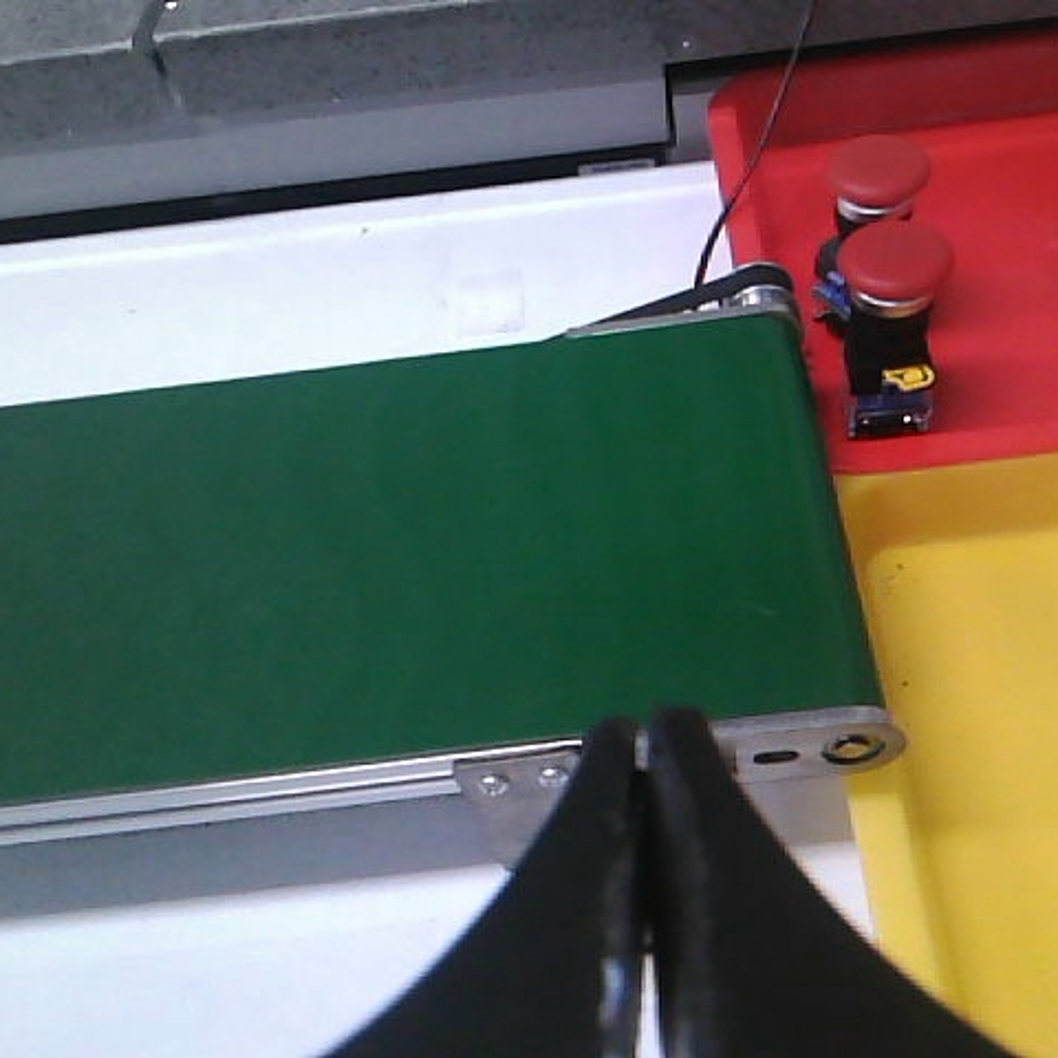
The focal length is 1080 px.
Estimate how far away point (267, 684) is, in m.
0.292
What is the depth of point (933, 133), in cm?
53.2
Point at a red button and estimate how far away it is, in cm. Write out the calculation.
Location: (891, 263)
Edges: (838, 262), (951, 262)
Span in the image = 951 − 838 = 113 px
Physical span ≈ 3.6 cm
Distance = focal length × physical span ÷ span in the image = 1080 × 3.6 ÷ 113 = 34.4 cm
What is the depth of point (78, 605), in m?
0.315
